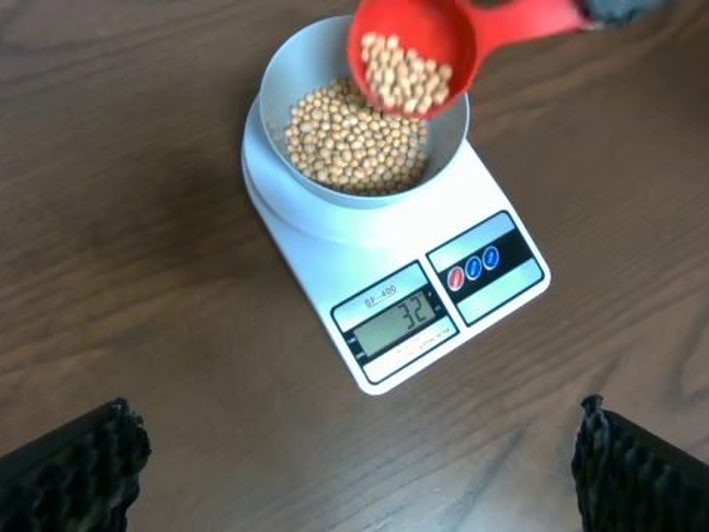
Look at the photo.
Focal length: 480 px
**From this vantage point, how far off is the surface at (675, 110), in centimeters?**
38.9 centimeters

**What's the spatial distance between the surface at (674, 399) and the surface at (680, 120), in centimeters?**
22.7 centimeters

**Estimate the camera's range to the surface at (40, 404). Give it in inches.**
11.6 inches

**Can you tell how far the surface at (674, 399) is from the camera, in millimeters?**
326 millimeters

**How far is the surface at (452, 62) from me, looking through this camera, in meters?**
0.233 meters

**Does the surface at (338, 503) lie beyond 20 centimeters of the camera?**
Yes

